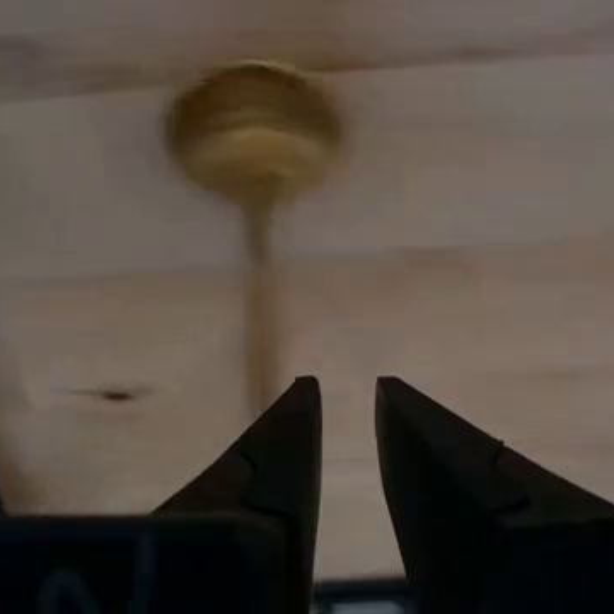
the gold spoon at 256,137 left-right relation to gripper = left
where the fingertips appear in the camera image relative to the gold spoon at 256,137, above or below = below
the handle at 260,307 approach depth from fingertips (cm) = 6.5
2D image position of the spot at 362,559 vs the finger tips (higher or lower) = lower
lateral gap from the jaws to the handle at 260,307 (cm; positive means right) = -2.3
